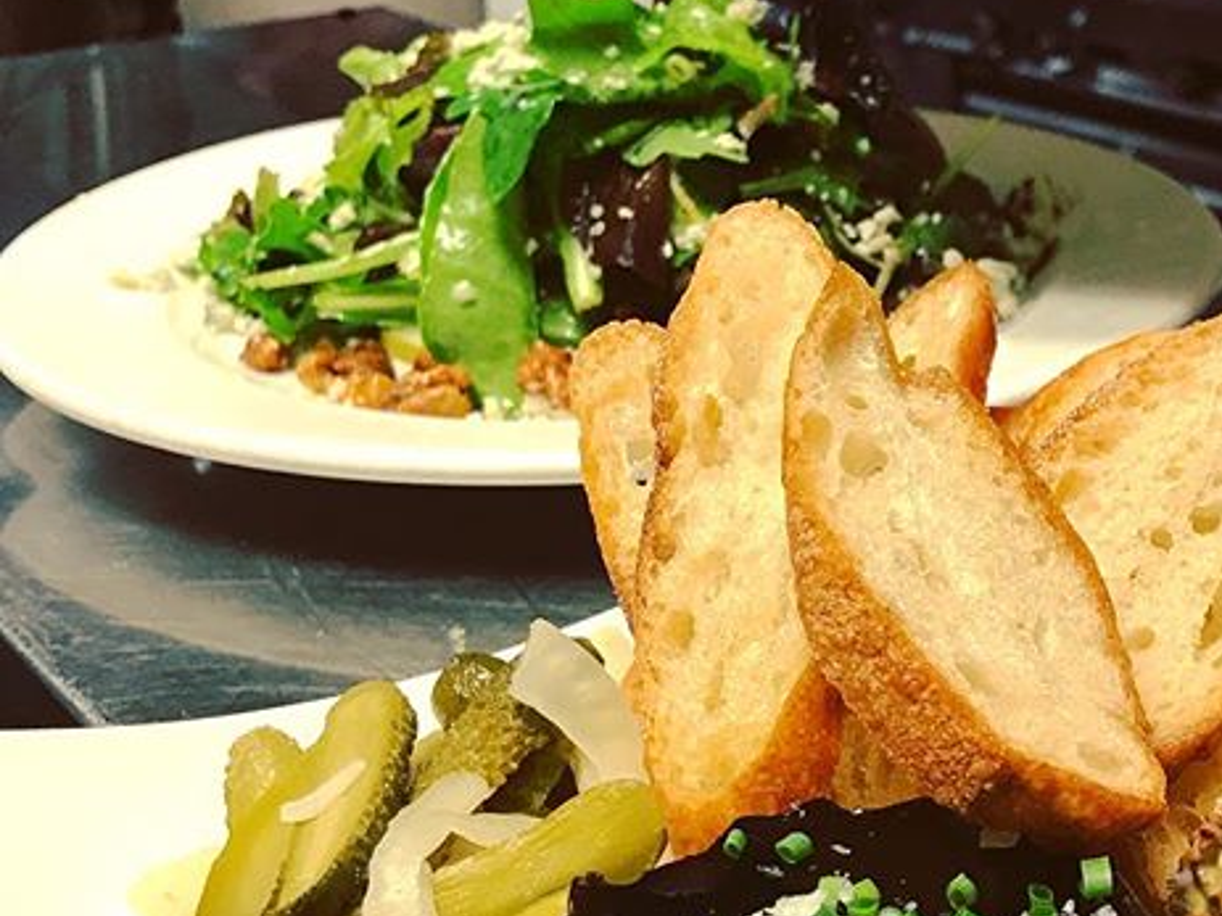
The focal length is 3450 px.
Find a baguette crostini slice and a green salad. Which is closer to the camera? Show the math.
Baguette crostini slice: at (729, 542), depth ≈ 43.8 cm
Green salad: at (600, 178), depth ≈ 66.9 cm
Depths: 43.8 < 66.9
Closer to the camera: baguette crostini slice
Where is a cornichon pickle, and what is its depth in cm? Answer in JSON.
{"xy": [521, 875], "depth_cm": 40.0}
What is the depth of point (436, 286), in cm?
65.0
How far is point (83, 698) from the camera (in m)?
0.502
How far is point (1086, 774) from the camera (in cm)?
39.3
